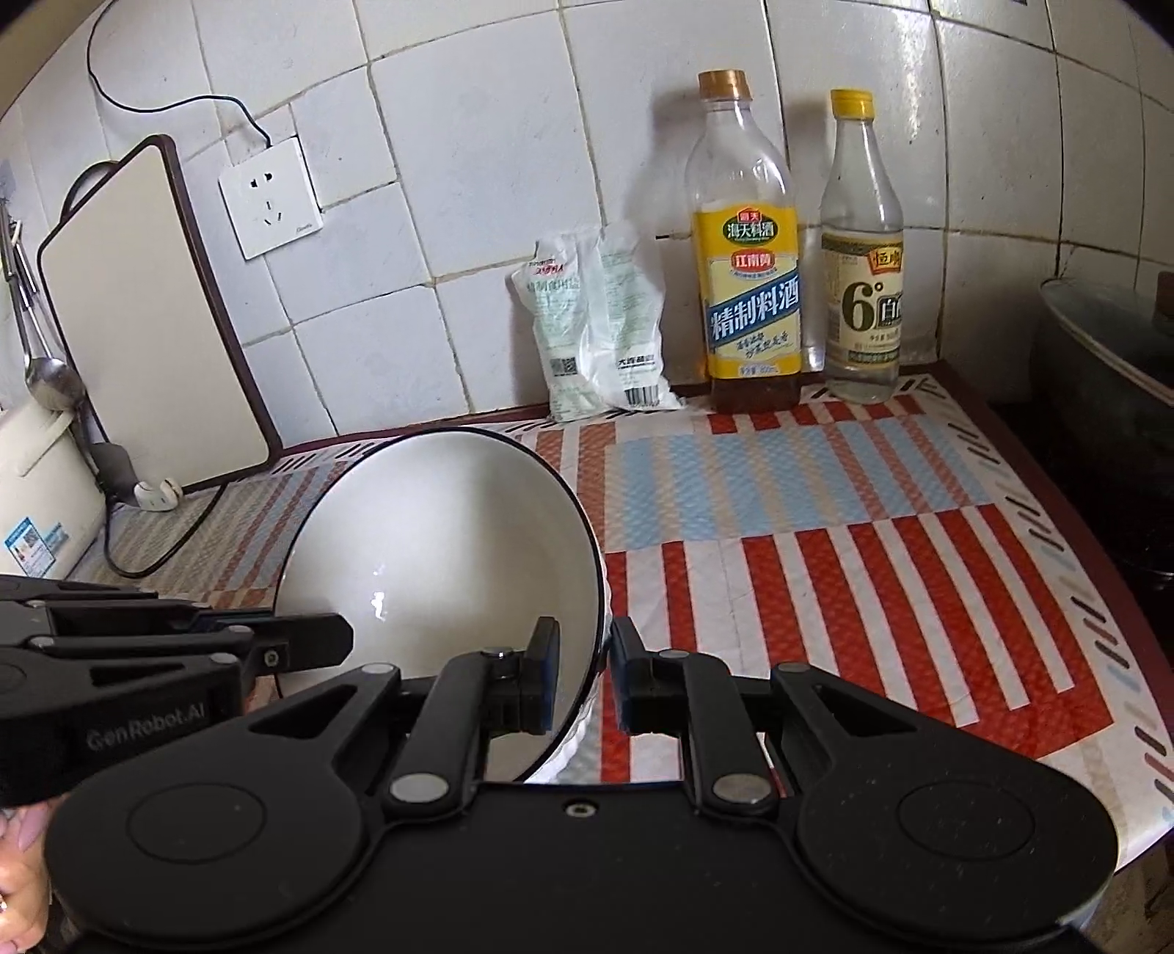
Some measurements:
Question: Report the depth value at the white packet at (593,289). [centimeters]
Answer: 40.5 cm

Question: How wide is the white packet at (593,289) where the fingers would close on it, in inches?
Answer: 3.9 in

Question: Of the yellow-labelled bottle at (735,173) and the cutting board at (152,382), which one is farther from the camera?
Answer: the cutting board

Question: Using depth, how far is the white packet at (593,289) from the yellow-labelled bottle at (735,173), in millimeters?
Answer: 145 mm

